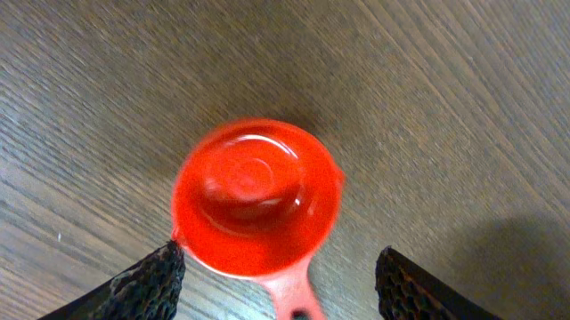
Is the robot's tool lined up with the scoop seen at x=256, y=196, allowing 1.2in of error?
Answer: Yep.
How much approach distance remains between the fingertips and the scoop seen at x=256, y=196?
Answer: 3.4cm more.
